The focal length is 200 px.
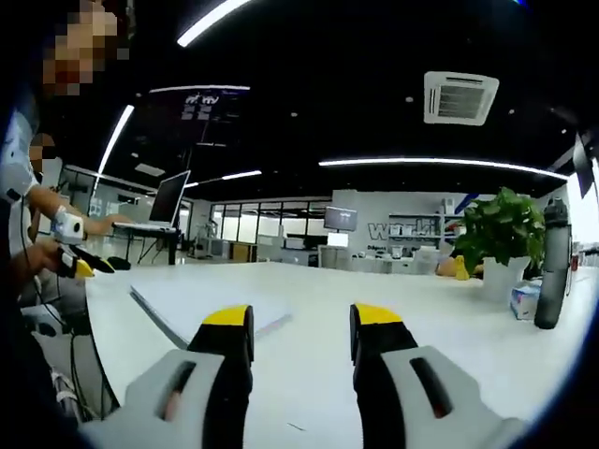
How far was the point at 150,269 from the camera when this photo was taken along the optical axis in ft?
1.700

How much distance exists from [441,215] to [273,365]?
5.360m

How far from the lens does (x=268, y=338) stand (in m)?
0.252

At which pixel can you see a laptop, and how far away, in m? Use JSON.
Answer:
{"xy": [167, 201], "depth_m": 0.713}

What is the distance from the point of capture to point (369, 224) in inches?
204.39

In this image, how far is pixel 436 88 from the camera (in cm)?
131.2

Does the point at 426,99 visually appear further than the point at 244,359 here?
Yes

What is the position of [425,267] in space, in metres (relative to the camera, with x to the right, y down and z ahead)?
(1.429, 0.531, 1.884)

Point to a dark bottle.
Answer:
(552, 267)

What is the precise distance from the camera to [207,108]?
729 mm

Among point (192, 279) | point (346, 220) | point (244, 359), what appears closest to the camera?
point (244, 359)

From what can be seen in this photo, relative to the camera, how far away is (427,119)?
6.045ft

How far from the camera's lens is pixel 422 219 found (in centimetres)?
450.9

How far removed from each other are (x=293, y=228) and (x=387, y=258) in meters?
3.426

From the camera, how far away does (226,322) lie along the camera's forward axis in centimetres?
8.3

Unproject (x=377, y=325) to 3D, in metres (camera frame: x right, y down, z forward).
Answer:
(0.034, 0.046, 0.074)

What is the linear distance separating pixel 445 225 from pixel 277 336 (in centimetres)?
532.9

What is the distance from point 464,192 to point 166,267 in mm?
6209

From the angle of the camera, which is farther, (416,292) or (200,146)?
(200,146)
